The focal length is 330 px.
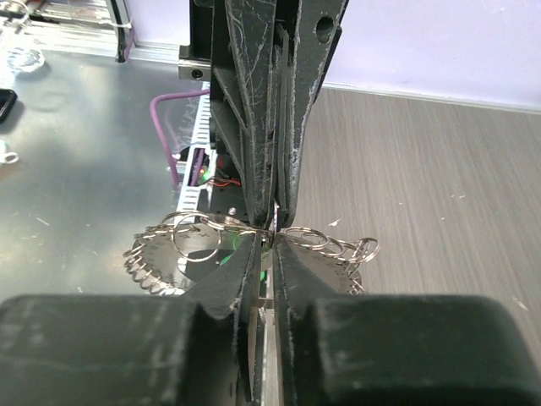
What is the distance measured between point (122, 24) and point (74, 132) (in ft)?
0.785

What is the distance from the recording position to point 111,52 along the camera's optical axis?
2.154 feet

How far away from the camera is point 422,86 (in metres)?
0.766

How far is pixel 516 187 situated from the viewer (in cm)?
60.8

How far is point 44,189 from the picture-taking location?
483 mm

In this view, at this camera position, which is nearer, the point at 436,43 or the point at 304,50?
the point at 304,50

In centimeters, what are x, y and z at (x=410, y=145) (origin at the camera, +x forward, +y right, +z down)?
(62.8, 26.4, -10.8)

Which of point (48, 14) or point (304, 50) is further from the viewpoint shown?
point (48, 14)

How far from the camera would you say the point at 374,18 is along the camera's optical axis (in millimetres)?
636

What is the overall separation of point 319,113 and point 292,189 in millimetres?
539

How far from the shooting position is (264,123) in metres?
0.131

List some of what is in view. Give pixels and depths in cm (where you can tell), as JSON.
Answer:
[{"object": "ring", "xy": [152, 266]}, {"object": "thin silvery blade", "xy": [275, 217], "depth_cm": 13.9}, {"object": "rings", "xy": [330, 241]}]

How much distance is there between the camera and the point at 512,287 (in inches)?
19.43

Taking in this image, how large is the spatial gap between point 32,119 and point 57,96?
6.3 cm

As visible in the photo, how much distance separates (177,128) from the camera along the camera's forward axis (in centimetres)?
58.0

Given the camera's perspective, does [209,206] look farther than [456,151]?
No

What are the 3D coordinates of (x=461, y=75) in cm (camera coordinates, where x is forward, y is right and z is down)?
(74.2, 42.9, -28.7)

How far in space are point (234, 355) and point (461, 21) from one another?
2.585 ft
